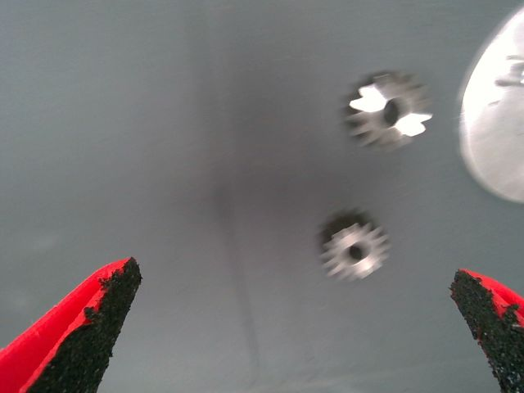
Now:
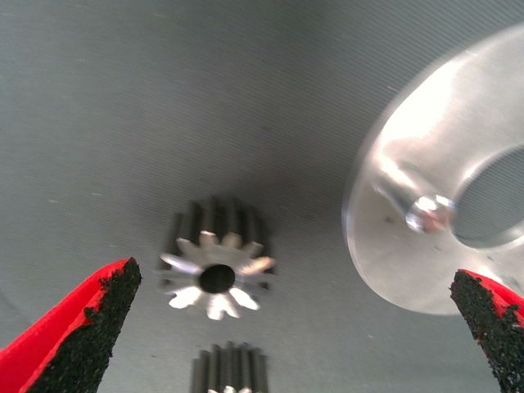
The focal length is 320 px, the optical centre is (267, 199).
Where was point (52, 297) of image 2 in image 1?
[237, 141]
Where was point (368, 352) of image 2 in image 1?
[445, 239]
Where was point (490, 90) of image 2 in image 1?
out of view
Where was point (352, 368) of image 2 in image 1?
[429, 256]
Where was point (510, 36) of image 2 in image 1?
out of view
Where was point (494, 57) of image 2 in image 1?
out of view
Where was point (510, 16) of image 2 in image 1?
out of view
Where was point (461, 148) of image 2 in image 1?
out of view
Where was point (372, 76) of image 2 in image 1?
out of view
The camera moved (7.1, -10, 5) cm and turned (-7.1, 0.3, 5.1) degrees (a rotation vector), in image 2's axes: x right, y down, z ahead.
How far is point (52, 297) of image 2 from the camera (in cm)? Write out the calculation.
In image 1: (237, 141)
Lens distortion: small
Corrected for the turn = (237, 141) rotated by (7.1, -0.3, -5.1) degrees = (227, 102)
Disparity in y = 102 − 297 = -195 px
Pixels from centre = 102 − 199 = -97 px
Depth = (focal length × move down − pixels from centre × move ahead) ÷ disparity = (320 × (-10) − (-97) × 5) ÷ (-195) = (-3200 − (-485)) ÷ (-195) = -2715 ÷ (-195) = 13.9 cm
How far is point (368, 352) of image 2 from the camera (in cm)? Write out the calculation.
In image 1: (445, 239)
Lens distortion: small
Corrected for the turn = (445, 239) rotated by (7.1, -0.3, -5.1) degrees = (443, 183)
Disparity in y = 183 − 352 = -169 px
Pixels from centre = 183 − 199 = -16 px
Depth = (focal length × move down − pixels from centre × move ahead) ÷ disparity = (320 × (-10) − (-16) × 5) ÷ (-169) = (-3200 − (-80)) ÷ (-169) = -3120 ÷ (-169) = 18.5 cm
